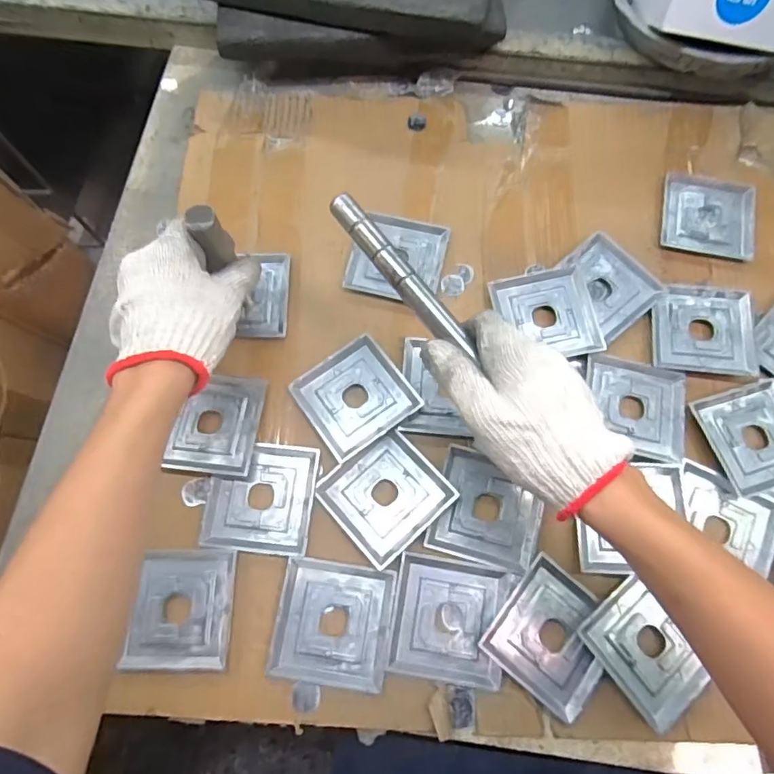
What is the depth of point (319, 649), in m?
0.420
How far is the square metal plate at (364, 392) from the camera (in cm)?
47.6
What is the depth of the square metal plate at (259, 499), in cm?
45.4
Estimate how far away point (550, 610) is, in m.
0.410
